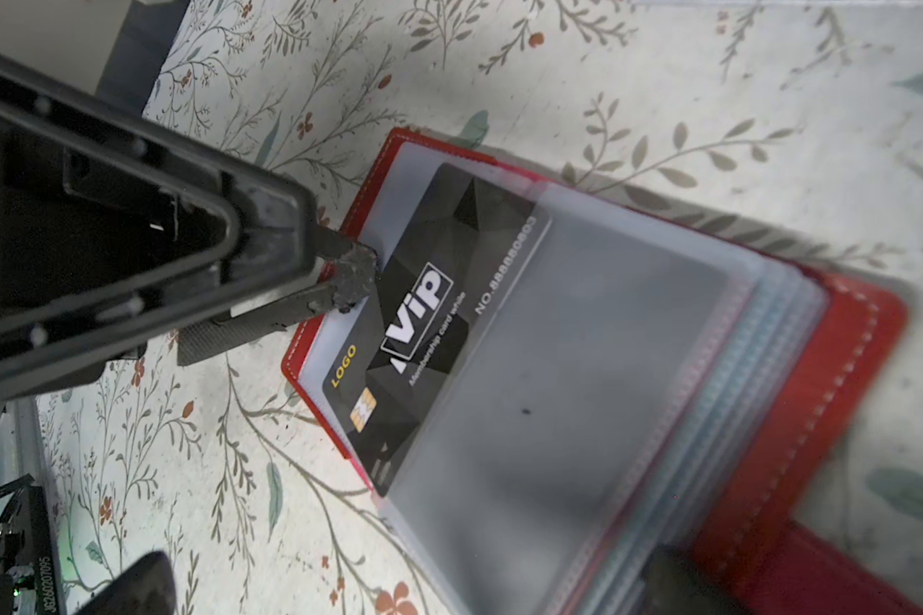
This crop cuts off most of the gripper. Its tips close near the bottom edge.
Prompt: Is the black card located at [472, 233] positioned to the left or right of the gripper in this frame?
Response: Pretty sure it's right.

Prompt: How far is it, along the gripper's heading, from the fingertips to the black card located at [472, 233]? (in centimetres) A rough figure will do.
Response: About 6 cm.

